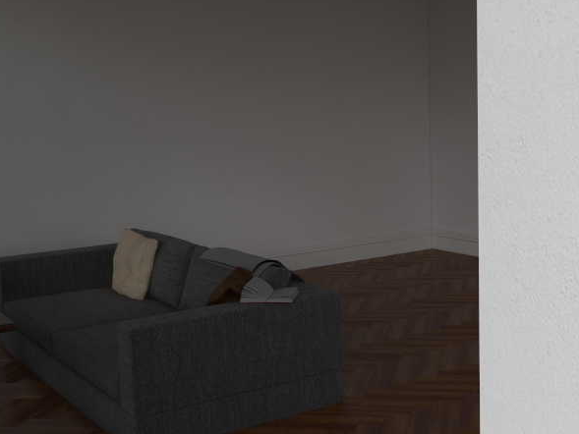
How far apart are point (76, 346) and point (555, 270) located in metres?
4.61

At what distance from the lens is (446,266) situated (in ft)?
28.7

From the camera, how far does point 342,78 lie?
900cm

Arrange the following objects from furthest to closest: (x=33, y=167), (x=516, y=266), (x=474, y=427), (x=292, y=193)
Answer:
(x=292, y=193) > (x=33, y=167) > (x=474, y=427) > (x=516, y=266)

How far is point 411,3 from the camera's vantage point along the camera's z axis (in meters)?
9.39

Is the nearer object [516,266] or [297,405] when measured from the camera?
[516,266]

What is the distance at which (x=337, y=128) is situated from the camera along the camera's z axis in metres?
9.03

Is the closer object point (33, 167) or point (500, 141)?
point (500, 141)

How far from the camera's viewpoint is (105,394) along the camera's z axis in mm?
4688

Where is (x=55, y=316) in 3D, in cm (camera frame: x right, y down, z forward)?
(-149, 64, 569)

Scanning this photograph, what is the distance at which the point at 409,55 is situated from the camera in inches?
372

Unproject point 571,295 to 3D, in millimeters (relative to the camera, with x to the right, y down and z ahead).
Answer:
(236, 66, 715)

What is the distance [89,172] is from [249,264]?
308 centimetres

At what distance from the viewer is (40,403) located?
5190 millimetres

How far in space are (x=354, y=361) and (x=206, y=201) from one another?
3.09 metres

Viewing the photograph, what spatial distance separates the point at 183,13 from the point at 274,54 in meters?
1.02

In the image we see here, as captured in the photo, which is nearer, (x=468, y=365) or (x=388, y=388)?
(x=388, y=388)

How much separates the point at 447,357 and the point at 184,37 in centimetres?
403

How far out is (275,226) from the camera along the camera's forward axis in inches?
344

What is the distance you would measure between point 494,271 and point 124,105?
729 centimetres

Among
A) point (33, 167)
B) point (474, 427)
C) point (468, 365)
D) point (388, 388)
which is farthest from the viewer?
point (33, 167)

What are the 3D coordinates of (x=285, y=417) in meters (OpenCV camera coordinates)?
(-0.02, 1.09, 4.74)

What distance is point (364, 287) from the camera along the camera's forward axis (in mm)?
7941
